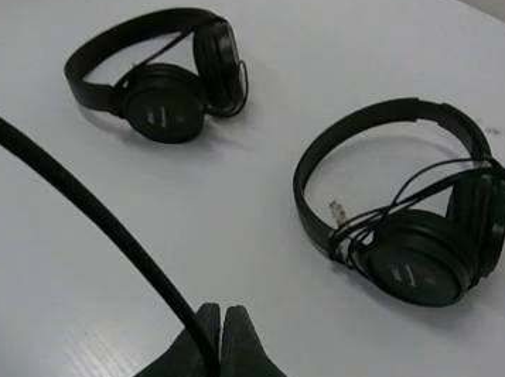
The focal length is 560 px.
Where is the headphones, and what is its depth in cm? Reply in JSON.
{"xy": [164, 99], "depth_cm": 43.1}
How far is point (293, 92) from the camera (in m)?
0.508
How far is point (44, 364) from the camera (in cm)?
36.3
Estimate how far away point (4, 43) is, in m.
0.562
